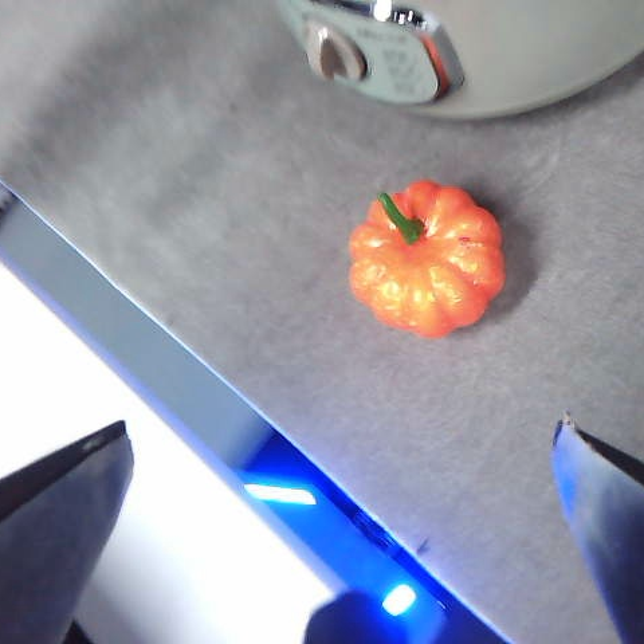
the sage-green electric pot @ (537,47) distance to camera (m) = 0.276
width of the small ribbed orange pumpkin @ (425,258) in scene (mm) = 80
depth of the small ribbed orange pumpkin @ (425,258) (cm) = 30.2
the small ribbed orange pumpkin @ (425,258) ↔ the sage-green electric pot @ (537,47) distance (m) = 0.107
